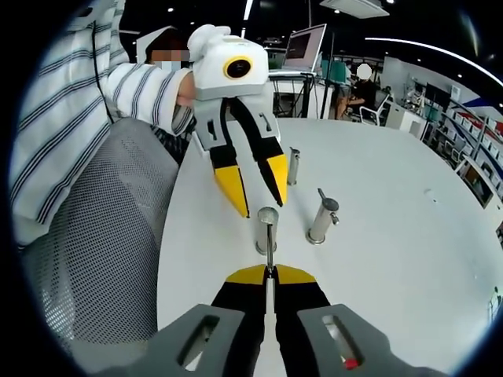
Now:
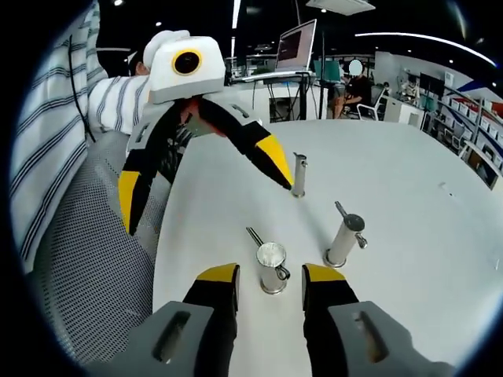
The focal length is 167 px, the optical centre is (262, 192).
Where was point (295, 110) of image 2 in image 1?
[297, 106]
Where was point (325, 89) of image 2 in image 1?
[330, 88]
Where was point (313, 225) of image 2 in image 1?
[300, 208]
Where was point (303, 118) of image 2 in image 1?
[305, 115]
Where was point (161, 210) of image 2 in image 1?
[169, 188]
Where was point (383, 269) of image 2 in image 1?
[358, 252]
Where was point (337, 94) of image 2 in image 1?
[342, 94]
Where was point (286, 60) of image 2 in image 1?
[293, 60]
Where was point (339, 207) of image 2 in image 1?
[321, 192]
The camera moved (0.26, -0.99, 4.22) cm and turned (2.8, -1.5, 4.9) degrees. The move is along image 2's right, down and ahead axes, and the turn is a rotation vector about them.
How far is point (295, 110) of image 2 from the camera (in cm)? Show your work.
Match in image 1: (297, 106)
Lens distortion: too large to triangulate
Depth ≈ 201.9 cm
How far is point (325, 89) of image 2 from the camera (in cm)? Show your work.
Match in image 1: (330, 88)
Lens distortion: too large to triangulate
Depth ≈ 164.2 cm
